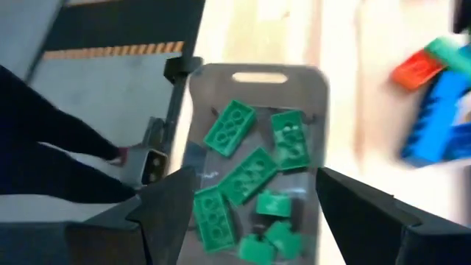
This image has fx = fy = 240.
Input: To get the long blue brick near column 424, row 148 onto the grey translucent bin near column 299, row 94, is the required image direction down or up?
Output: up
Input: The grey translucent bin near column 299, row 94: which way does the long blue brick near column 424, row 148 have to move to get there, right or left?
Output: left
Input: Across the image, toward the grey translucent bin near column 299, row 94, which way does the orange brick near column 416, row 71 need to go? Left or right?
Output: left
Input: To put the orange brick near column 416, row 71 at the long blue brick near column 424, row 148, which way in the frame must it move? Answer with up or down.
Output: down
